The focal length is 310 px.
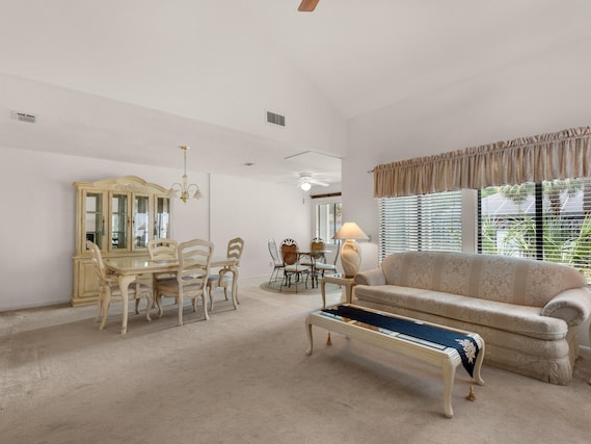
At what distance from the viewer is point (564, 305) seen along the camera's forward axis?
2308 mm

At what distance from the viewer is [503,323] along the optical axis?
2.49m

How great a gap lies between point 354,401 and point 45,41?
3.75 meters

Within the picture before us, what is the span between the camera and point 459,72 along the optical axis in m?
3.66

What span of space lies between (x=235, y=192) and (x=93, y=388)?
207 inches

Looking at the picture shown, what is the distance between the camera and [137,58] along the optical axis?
311cm

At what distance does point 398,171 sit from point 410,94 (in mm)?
1048

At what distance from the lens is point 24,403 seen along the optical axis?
7.14ft

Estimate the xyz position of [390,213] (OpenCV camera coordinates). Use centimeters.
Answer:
(142, -13, 463)

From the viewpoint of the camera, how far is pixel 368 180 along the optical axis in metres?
4.85

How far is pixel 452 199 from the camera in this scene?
3929mm

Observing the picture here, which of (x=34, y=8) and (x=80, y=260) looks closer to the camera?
(x=34, y=8)

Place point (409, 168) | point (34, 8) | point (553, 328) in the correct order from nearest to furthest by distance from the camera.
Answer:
point (553, 328), point (34, 8), point (409, 168)

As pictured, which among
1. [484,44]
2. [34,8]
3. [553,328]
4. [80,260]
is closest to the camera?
[553,328]

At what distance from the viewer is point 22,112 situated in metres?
3.34

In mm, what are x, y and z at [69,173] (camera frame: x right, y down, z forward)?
(-3644, -789, 5208)

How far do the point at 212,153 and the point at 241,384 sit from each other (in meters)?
3.62

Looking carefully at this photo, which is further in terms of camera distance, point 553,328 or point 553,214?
point 553,214

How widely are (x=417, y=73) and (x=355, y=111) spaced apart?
1162 millimetres

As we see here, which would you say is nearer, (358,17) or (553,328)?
(553,328)

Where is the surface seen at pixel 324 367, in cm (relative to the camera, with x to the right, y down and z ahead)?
(25, 122, 262)

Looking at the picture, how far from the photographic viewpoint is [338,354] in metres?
2.88

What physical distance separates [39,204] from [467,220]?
618 cm
